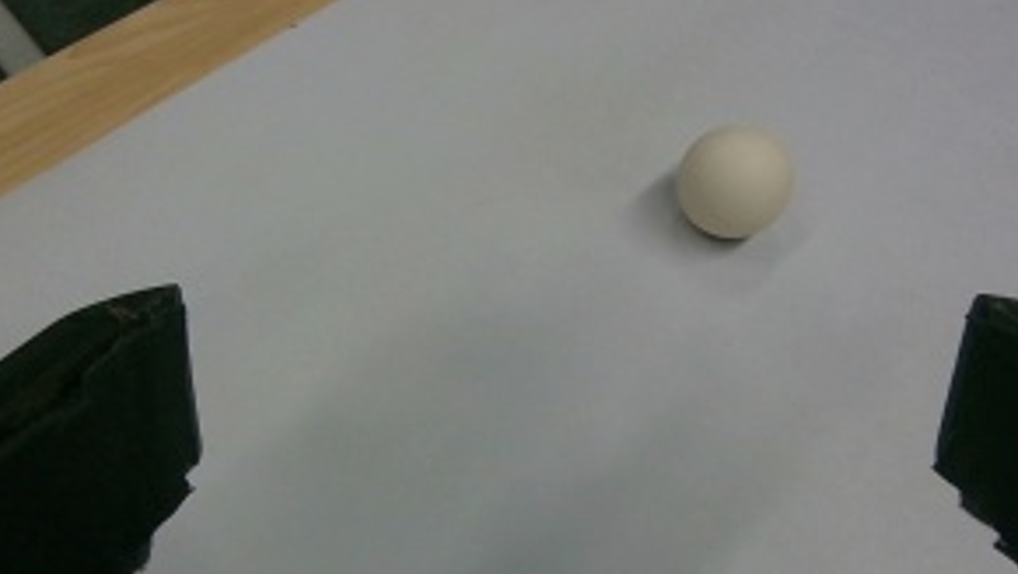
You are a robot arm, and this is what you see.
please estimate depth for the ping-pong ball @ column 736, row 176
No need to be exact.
Somewhere near 26 cm.
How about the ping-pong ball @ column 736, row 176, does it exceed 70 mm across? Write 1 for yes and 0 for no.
0
